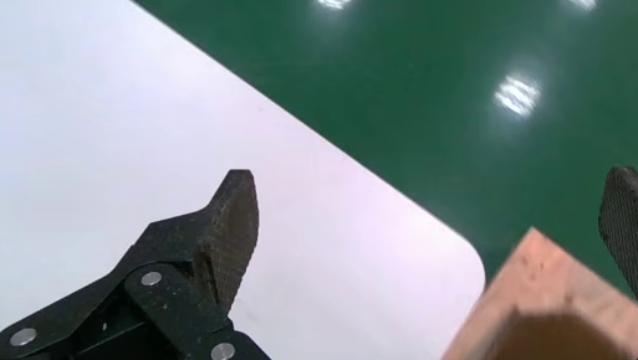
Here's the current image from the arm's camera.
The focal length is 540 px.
Estimate how far from the lens pixel (631, 267) is. Answer in millimeters. A rough figure will do.
Answer: 124 mm
Depth difference? pixel (34, 6) vs. pixel (270, 248). Answer in millimeters. A rough figure will do.
Answer: 131 mm
Depth estimate for pixel (371, 299), please. Answer in millimeters. A rough figure will do.
Answer: 522 mm
Is pixel (335, 349) more distant from the camera than 1200 mm? True or false?
Answer: false
From this vantage point, how far off is pixel (26, 354) in millimeters? A rough figure will do.
Answer: 92 mm
Is pixel (23, 219) more than 200 mm from where the picture was taken? True or false?
Answer: true
distance pixel (34, 6) and pixel (371, 299)
Answer in millimeters. A rough figure will do.
Answer: 517 mm
